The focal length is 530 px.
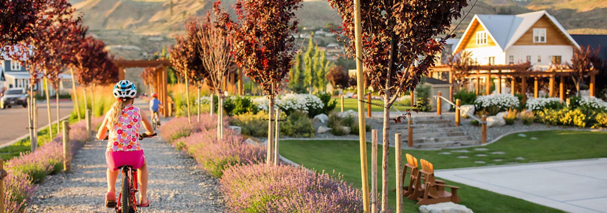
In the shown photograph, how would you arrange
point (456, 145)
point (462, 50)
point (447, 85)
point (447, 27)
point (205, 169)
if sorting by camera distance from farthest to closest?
point (462, 50) > point (447, 85) > point (456, 145) > point (205, 169) > point (447, 27)

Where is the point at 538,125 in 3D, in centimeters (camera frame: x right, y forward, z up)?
(939, 2134, -74)

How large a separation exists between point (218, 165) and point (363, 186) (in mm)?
5077

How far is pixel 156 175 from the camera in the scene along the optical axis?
10398 millimetres

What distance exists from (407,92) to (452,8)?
3062 centimetres

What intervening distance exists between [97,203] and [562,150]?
14059mm

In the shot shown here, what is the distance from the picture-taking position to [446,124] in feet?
68.5

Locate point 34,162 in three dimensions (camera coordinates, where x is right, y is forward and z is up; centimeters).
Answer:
(-494, 982, -102)

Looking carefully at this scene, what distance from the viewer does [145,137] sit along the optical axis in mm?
6250

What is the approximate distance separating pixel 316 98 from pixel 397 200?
16.1m

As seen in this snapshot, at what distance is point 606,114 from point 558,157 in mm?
6679

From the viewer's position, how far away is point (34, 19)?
871 centimetres

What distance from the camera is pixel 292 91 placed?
26422 millimetres

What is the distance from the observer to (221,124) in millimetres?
12695

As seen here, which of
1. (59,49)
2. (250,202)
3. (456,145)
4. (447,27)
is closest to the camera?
(447,27)

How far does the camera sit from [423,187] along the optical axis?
9789mm

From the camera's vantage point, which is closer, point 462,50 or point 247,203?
point 247,203

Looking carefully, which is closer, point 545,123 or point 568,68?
point 545,123

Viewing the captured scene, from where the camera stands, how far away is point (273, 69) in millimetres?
9156

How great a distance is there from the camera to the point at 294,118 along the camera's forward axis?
65.0 ft

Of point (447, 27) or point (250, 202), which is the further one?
point (250, 202)

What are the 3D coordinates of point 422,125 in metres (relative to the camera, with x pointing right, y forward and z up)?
(4.51, 20.36, -0.71)

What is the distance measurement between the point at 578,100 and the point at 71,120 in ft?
74.5
